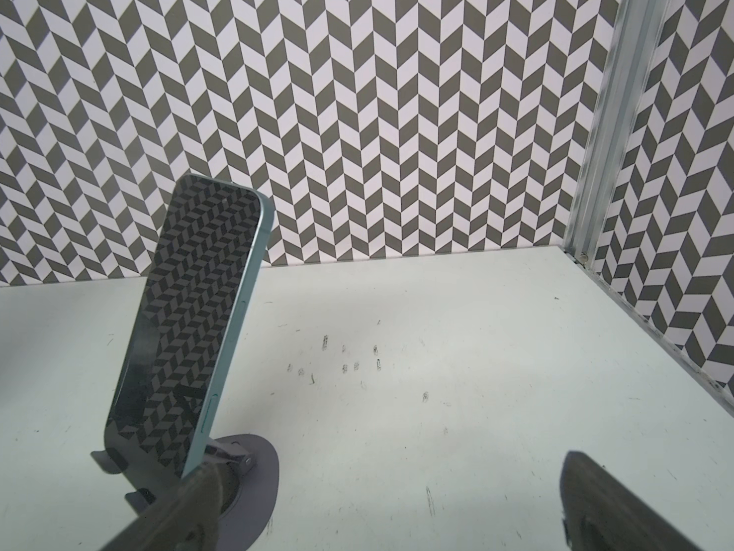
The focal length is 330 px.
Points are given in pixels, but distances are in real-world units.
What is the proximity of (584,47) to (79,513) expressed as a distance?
1.997ft

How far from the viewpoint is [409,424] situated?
24.3 cm

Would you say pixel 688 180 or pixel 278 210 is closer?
pixel 688 180

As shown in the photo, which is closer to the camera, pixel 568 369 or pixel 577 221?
pixel 568 369

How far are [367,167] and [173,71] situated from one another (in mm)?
246

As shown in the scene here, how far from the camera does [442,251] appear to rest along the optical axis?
501mm

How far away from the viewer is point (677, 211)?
0.341 meters

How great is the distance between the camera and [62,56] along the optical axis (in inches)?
15.63

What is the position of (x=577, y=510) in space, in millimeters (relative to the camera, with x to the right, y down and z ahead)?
(53, 56, 79)

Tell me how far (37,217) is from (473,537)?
0.636 metres

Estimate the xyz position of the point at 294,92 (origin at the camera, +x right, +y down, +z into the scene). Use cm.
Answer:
(-8.5, -20.4, 40.9)

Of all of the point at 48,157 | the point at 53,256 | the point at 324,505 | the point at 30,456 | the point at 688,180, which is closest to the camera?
the point at 324,505

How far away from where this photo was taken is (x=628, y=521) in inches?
2.45

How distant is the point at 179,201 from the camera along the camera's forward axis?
0.181m

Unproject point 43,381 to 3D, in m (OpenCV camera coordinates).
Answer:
(-0.307, 0.095, 0.321)

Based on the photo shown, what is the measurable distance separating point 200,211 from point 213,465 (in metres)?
0.121

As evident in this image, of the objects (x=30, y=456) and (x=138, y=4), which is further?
(x=138, y=4)

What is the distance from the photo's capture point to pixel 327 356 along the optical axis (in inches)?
12.35

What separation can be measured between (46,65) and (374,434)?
52.2 cm

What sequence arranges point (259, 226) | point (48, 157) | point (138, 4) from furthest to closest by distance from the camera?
point (48, 157), point (138, 4), point (259, 226)

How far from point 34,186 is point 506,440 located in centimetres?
63.0

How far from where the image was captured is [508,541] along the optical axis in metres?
0.175

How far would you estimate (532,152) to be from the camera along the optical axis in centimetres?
43.5
